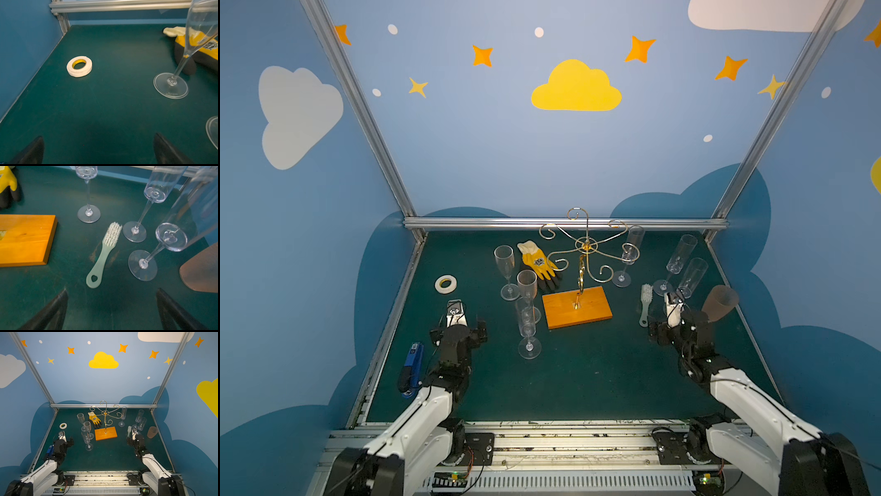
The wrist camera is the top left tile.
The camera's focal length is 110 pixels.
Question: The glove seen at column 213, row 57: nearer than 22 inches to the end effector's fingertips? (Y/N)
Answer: Y

